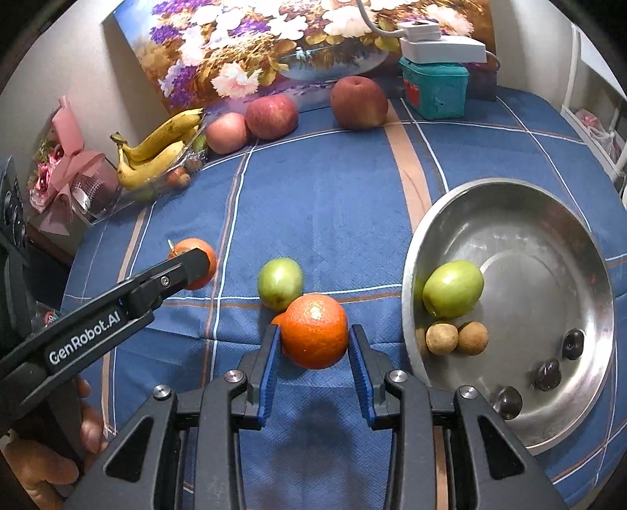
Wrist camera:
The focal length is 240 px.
The distance between the lens and the green fruit at (452, 288) is 0.14 m.
The distance between the lens and the point at (172, 350) is 0.22 m.
Judging by eye, the point at (303, 132) is 0.31 m from the camera.
